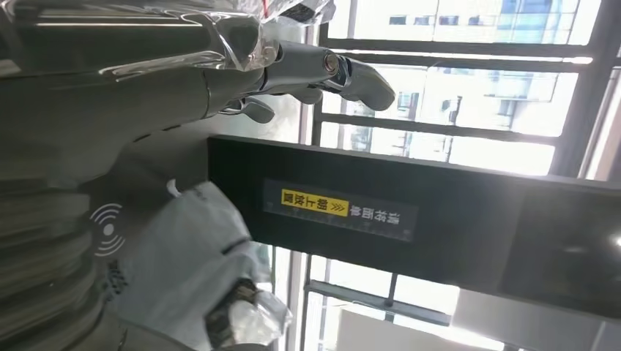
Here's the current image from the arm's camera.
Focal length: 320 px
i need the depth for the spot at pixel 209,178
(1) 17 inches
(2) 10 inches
1
